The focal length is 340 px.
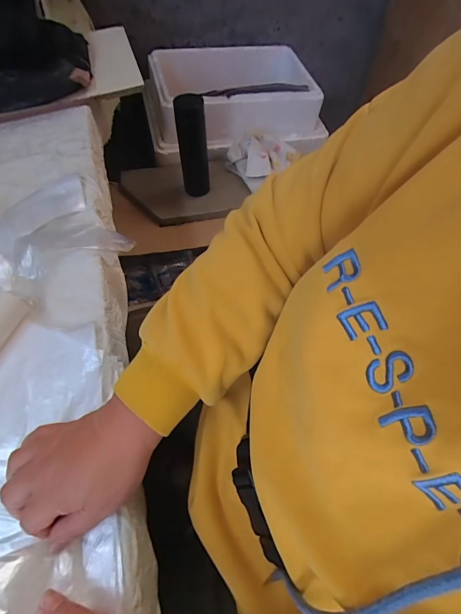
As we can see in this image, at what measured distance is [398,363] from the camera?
18.0 cm

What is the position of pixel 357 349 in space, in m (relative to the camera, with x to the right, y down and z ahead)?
(0.072, 0.024, 0.193)

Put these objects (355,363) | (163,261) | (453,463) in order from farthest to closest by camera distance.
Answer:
(163,261) > (355,363) > (453,463)

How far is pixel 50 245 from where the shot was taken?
1.426ft

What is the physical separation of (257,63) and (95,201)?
80.2 cm

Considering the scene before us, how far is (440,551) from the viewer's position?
0.15 meters

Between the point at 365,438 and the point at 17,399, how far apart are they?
348 millimetres

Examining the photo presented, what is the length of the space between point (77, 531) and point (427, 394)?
288 millimetres

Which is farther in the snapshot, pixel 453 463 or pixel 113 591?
pixel 113 591

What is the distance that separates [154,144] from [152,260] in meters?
0.33

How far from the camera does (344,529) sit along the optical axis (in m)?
0.19

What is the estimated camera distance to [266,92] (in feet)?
2.71

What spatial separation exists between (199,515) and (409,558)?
217 mm

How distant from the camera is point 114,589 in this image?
0.940ft

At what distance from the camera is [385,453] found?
167mm

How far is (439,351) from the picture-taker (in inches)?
6.52

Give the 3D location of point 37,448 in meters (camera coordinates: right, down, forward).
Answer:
(-0.167, 0.123, 0.297)

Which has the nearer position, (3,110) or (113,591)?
(113,591)

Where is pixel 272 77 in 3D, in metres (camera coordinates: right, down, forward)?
(0.129, -0.701, 1.045)

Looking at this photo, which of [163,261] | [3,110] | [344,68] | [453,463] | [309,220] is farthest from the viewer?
[344,68]

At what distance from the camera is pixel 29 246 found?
1.404 feet

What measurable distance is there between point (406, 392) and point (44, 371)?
356 mm

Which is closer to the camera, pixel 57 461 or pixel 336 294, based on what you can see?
pixel 336 294
